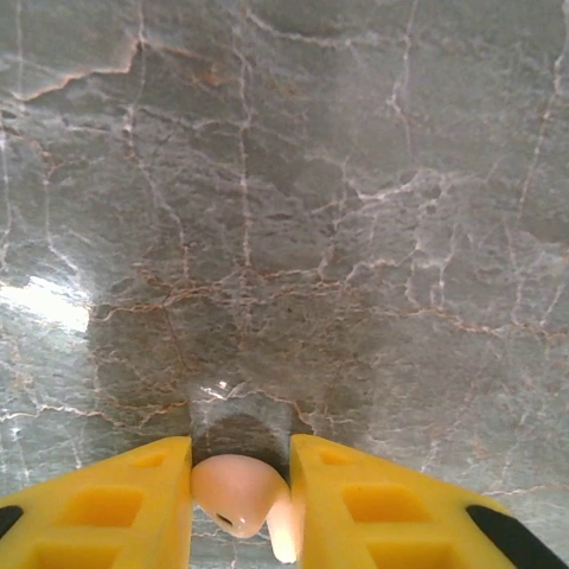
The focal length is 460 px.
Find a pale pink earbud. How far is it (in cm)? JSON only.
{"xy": [232, 484], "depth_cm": 8.7}
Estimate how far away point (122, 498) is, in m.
0.070
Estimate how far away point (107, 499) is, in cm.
7.1
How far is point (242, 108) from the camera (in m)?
0.067
